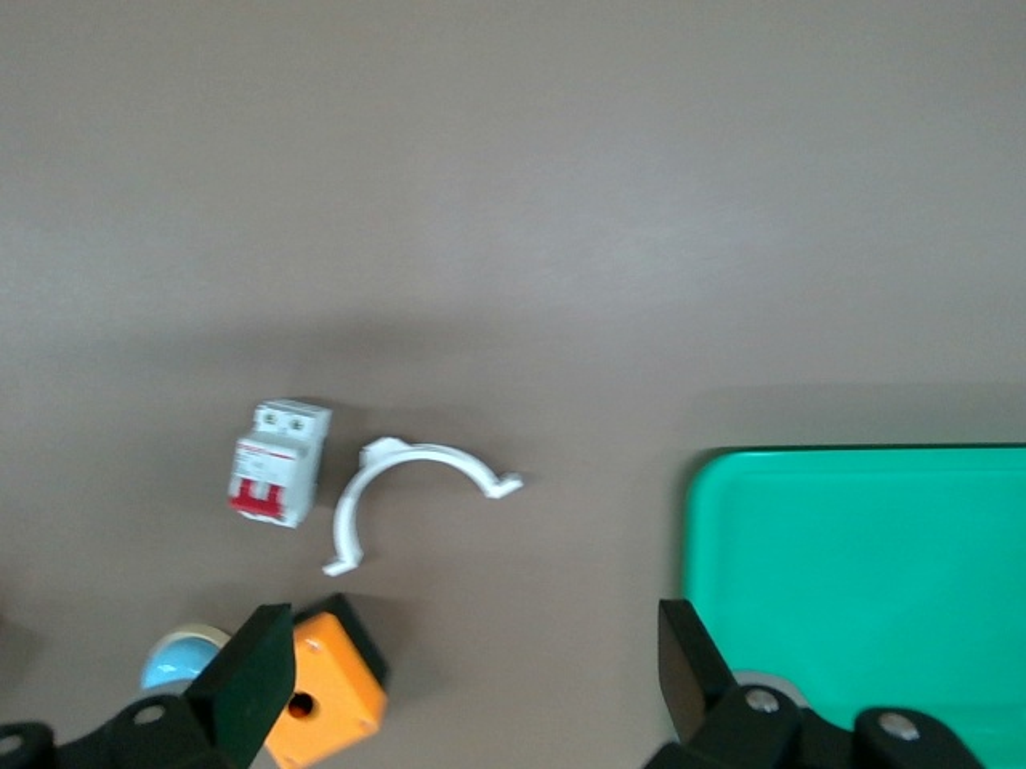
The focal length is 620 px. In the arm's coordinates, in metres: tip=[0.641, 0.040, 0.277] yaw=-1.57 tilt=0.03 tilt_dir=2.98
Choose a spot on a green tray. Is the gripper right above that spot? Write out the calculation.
Green tray: at (853, 572)
Going straight down, the gripper lands at: (499, 414)
Offset right in the picture ≈ 0.266 m
Offset up in the picture ≈ -0.125 m
Picture right, in the arm's axes = (cos(yaw), sin(yaw)) = (cos(-1.57), sin(-1.57)) = (0.001, -1.000)
Picture up, in the arm's axes = (-sin(yaw), cos(yaw)) = (1.000, 0.001)
Move = offset right × picture right + offset up × picture up = 0.266 × (0.001, -1.000) + (-0.125) × (1.000, 0.001) = (-0.125, -0.266) m
New position = tip + move = (0.641, 0.040) + (-0.125, -0.266) = (0.516, -0.226) m
Distance to move = √((-0.125)² + (-0.266)²) = 0.294 m
Lined up (within 0.02 m)? 0.294 ≥ 0.02, so no
